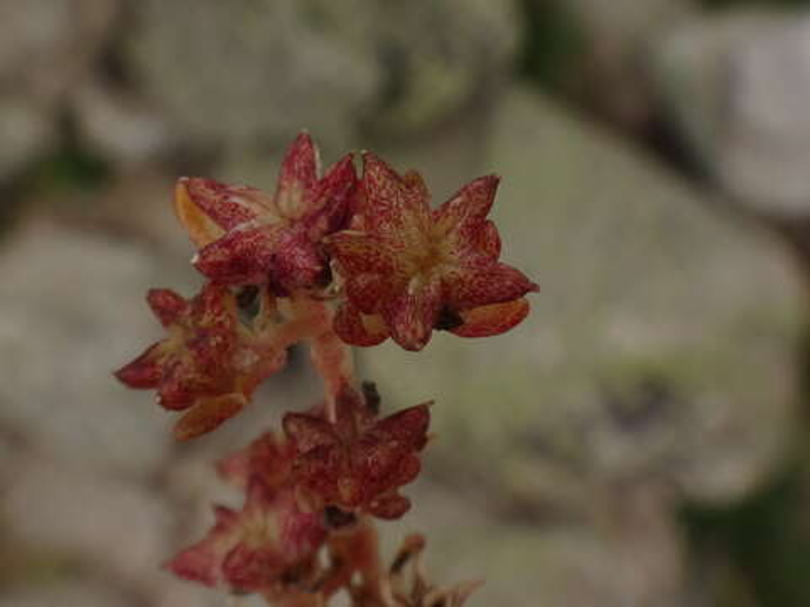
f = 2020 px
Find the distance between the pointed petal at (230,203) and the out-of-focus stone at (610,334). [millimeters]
around 194 mm
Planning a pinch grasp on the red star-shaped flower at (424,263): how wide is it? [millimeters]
around 10 mm
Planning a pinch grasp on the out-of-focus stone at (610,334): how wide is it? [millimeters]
around 65 mm
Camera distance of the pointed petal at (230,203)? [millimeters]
around 105 mm
